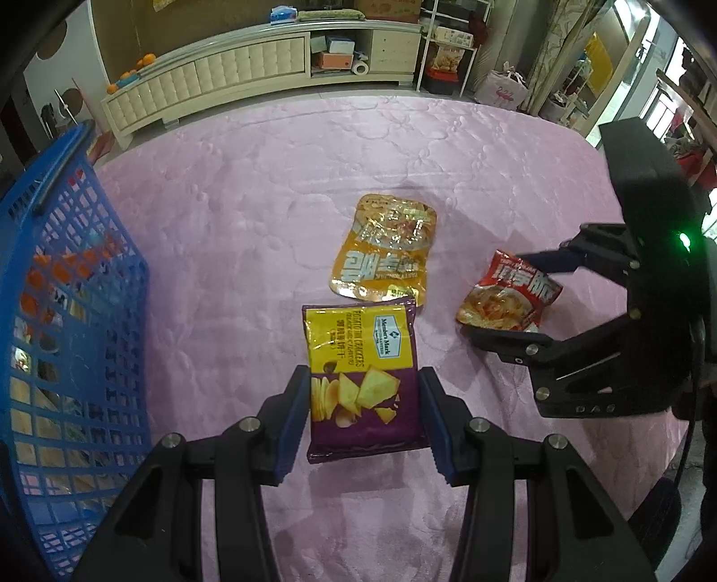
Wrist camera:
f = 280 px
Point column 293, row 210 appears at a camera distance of 19 centimeters.
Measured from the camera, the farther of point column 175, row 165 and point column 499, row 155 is point column 499, row 155.
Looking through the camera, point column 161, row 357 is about 14 centimeters away.
